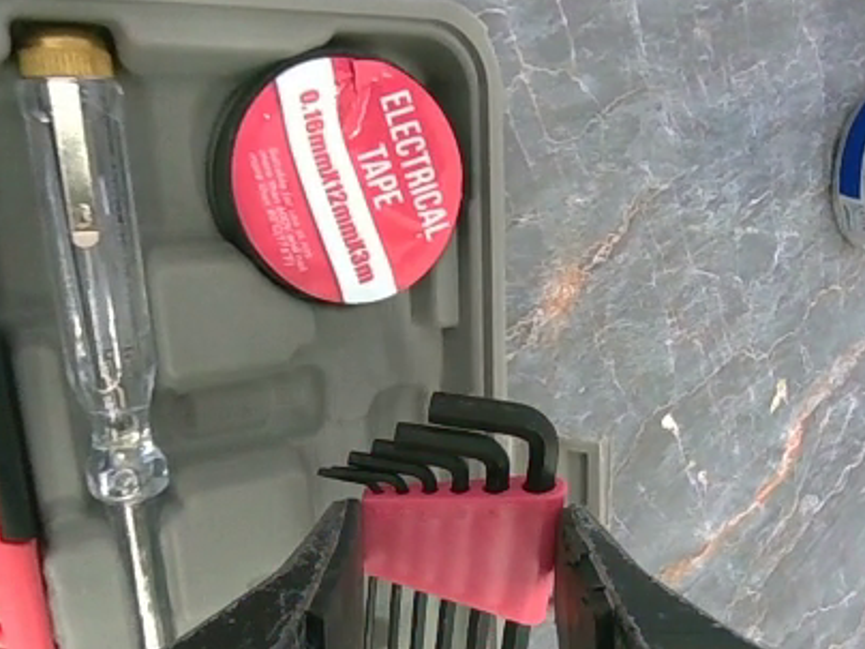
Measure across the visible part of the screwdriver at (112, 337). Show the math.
Actual span ≈ 1.4 cm
Edge pixels: (62, 346), (151, 331)
Span in pixels = √((151 - 62)² + (346 - 331)²) = 90 px
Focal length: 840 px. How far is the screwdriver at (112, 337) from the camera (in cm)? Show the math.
Depth = focal length · actual span / span in pixels = 840 · 1.4 / 90 = 13.1 cm
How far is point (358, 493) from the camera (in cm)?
16.7
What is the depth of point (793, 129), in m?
0.236
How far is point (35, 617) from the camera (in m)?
0.136
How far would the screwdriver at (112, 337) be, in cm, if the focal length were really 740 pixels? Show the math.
Depth = focal length · actual span / span in pixels = 740 · 1.4 / 90 = 11.5 cm
